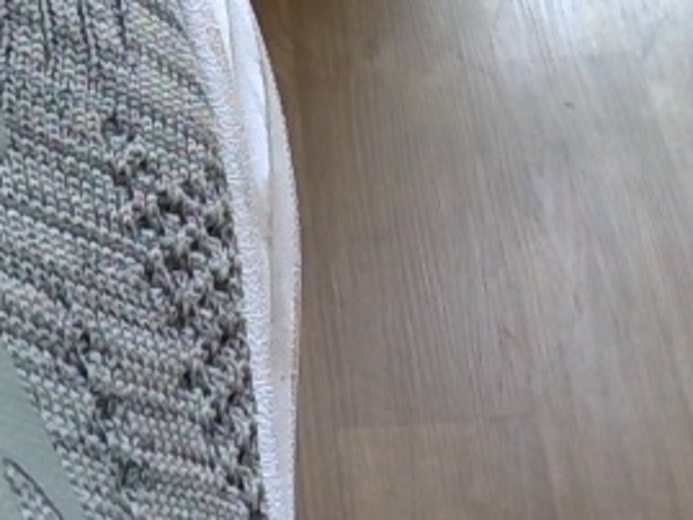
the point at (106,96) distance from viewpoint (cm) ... 9.4
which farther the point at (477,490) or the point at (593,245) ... point at (593,245)
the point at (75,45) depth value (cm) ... 9.4
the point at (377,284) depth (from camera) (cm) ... 62.3
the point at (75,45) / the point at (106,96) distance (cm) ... 0.6
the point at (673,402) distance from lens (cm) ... 58.4
